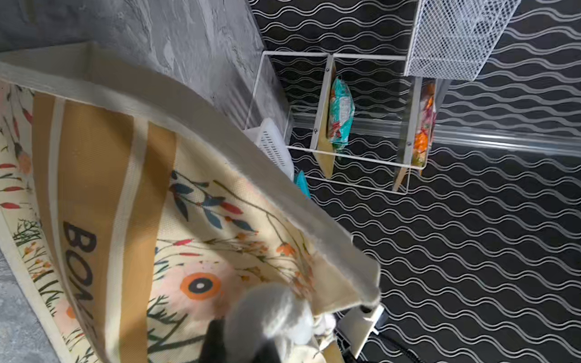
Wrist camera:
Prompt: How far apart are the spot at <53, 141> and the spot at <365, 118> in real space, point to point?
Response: Around 35.8 in

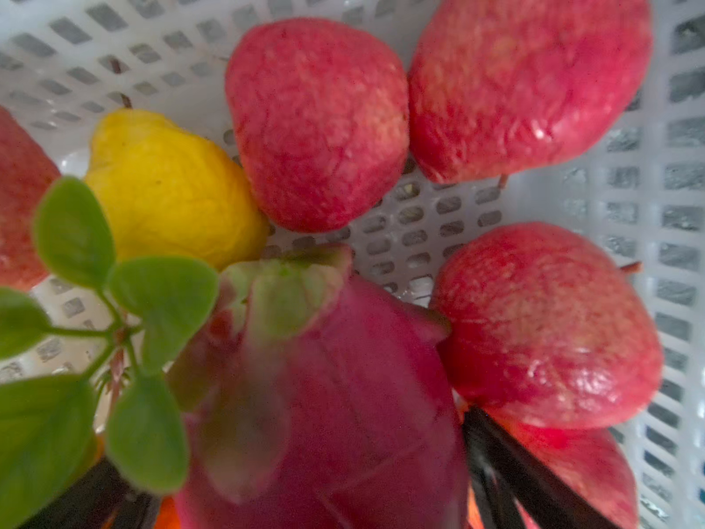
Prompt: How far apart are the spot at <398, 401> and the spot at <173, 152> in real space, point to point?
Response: Around 3.2 in

